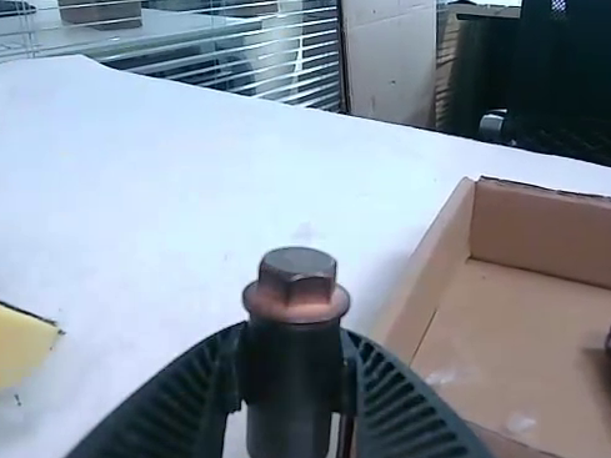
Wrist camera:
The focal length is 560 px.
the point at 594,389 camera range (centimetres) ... 19
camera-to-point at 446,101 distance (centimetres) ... 156
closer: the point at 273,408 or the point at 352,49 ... point at 273,408
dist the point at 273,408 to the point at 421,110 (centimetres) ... 132
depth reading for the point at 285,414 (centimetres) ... 11
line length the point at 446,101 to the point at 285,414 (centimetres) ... 154
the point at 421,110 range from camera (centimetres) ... 137
